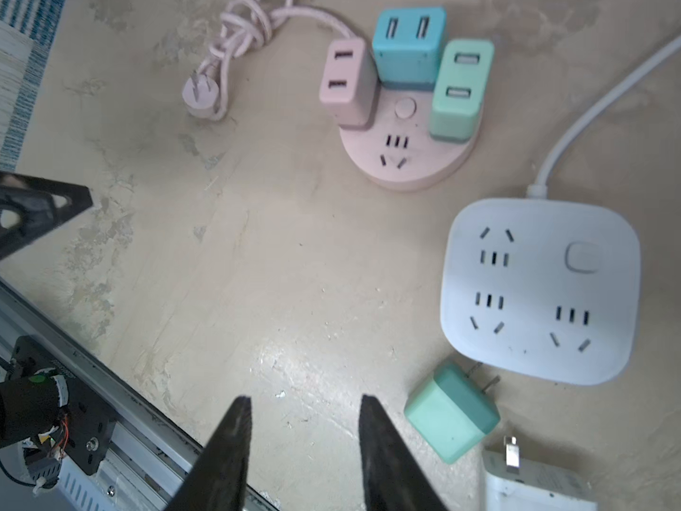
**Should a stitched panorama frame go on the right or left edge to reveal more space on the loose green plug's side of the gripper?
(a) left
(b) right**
b

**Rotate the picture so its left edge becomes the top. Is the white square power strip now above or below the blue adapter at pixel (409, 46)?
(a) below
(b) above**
a

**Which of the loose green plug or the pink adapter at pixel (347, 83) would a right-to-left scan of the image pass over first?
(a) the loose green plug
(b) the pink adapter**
a

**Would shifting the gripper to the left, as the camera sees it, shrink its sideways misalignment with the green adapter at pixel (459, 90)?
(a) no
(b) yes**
a

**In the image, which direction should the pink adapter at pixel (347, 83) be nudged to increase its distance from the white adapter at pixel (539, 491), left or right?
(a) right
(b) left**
b

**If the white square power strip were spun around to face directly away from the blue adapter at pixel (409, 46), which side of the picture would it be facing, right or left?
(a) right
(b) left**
a

